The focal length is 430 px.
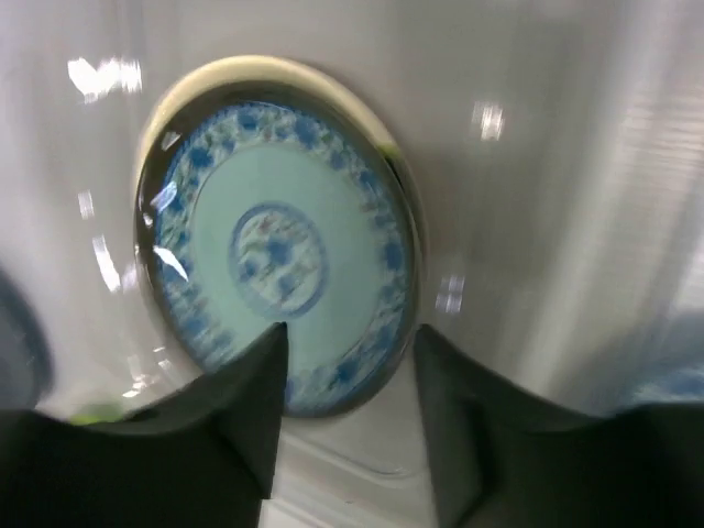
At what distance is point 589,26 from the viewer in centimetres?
13.5

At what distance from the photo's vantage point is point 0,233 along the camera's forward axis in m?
0.326

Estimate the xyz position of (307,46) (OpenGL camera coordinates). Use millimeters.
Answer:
(-21, 91, -176)

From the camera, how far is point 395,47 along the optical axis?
0.162 meters

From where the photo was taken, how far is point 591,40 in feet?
0.447

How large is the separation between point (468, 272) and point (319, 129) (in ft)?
0.269

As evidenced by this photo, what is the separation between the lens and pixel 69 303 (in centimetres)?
31.5

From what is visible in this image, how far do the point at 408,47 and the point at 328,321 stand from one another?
0.375 feet

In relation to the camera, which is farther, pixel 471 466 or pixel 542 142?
pixel 542 142

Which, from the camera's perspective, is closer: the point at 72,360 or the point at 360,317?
the point at 360,317

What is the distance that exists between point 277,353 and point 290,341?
80 mm

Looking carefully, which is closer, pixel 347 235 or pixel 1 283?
pixel 347 235

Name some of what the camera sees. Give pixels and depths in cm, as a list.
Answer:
- blue-patterned plate [275,248]: 19.1 cm

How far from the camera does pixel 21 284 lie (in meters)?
0.337

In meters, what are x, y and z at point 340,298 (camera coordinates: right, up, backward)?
(-0.008, -0.012, -0.184)

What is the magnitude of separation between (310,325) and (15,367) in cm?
31.3

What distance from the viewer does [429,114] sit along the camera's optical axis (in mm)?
164

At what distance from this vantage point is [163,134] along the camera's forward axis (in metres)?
0.195
